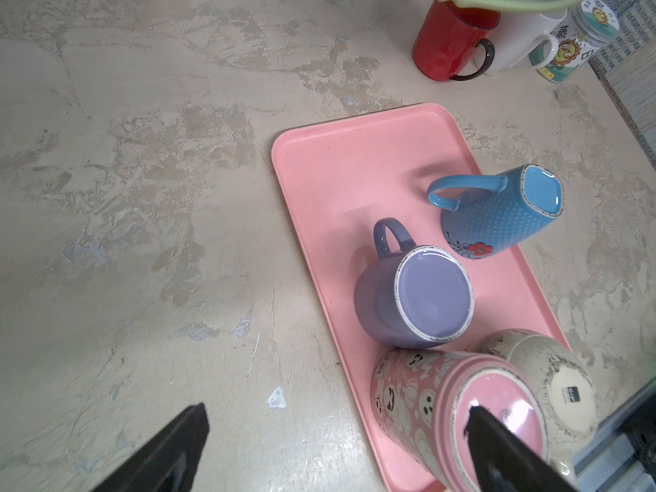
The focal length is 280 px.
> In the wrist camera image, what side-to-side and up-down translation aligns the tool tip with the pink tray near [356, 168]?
The offset is 2.9 cm to the right and 0.6 cm up.
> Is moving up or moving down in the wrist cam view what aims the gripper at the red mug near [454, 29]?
Camera frame says up.
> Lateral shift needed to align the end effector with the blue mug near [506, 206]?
Estimate: 17.0 cm to the right.
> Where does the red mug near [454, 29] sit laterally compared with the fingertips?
Estimate: 15.8 cm to the right.
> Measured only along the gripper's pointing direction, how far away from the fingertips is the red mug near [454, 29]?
36.3 cm along the approach axis.
